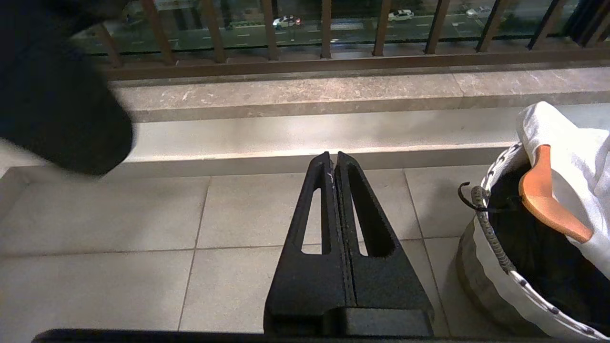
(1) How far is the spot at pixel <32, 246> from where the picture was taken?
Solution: approx. 81.9 centimeters
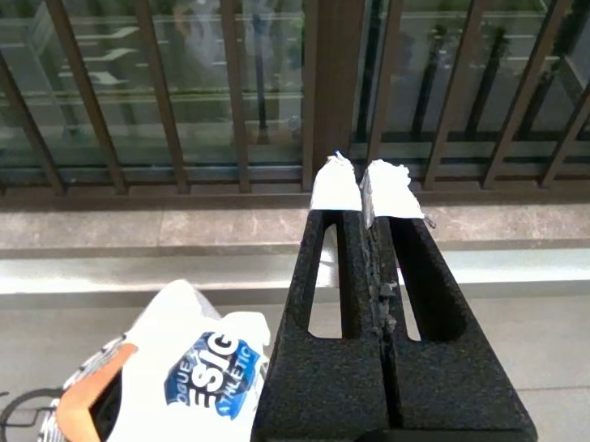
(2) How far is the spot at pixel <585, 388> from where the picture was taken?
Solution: approx. 114.2 centimeters
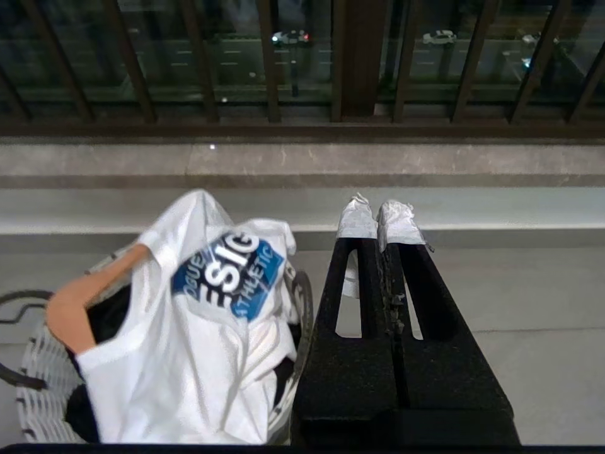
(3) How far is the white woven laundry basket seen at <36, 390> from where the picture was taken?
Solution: approx. 55.4 centimeters
